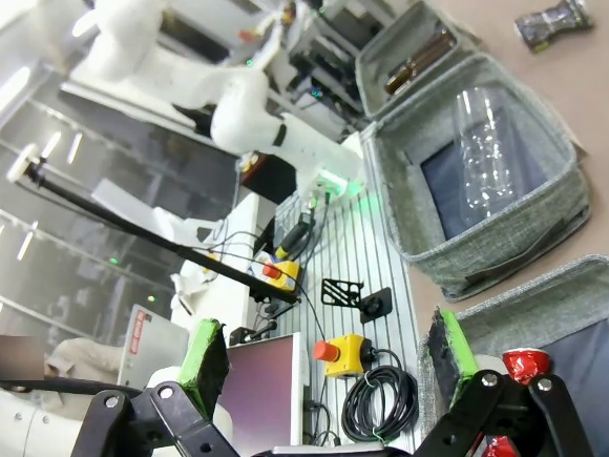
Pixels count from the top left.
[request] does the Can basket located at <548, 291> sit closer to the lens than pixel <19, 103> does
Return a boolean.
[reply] true
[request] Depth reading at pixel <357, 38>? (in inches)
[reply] 101.6 in
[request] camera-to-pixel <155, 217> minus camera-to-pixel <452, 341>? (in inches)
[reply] 40.9 in
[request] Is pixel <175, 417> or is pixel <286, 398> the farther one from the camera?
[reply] pixel <286, 398>
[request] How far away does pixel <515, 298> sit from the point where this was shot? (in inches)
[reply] 12.4 in
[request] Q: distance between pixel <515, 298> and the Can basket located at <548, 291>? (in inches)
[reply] 1.5 in
